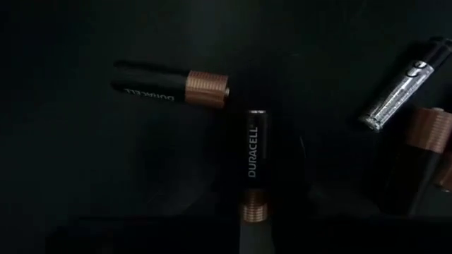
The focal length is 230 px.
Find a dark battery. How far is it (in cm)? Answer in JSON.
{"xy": [145, 80], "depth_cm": 9.4}
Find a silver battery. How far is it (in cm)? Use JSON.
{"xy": [412, 78], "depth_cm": 9.2}
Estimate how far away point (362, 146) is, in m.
0.104
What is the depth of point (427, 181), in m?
0.093
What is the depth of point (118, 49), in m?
0.103
